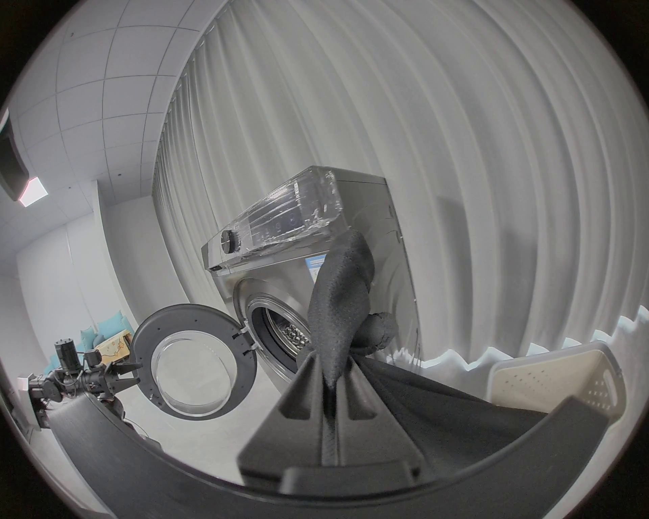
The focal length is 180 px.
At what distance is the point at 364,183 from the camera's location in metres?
0.380

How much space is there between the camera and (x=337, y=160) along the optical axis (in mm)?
651

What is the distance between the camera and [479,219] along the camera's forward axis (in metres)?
0.441

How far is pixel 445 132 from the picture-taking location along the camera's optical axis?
0.386 metres

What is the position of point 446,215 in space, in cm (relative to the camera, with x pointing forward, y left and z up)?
(52.2, -41.6, 15.4)

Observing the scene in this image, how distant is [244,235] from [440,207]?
0.619m

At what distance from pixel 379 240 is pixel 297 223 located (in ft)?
0.672

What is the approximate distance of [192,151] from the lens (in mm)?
1156

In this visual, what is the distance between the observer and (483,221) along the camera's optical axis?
44.2cm

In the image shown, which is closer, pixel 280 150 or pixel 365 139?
pixel 365 139

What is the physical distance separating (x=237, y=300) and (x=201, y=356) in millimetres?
238

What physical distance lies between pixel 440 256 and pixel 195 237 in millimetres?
2173

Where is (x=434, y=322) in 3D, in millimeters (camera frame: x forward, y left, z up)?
(654, -465, -269)

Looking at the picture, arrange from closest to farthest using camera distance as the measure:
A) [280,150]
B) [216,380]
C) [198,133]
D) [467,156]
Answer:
1. [467,156]
2. [216,380]
3. [280,150]
4. [198,133]

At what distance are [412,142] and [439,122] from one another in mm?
128

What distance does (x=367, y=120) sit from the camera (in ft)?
1.627

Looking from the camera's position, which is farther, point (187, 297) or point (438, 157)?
point (187, 297)

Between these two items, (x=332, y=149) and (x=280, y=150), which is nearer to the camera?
(x=332, y=149)

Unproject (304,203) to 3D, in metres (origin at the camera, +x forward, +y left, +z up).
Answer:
(0.256, 0.032, 0.084)

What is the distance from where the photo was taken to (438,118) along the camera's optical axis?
37.6 cm

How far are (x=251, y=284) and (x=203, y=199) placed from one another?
4.303 ft

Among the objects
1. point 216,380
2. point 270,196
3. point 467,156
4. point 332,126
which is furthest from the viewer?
point 332,126

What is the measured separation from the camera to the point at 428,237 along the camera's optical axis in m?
0.577
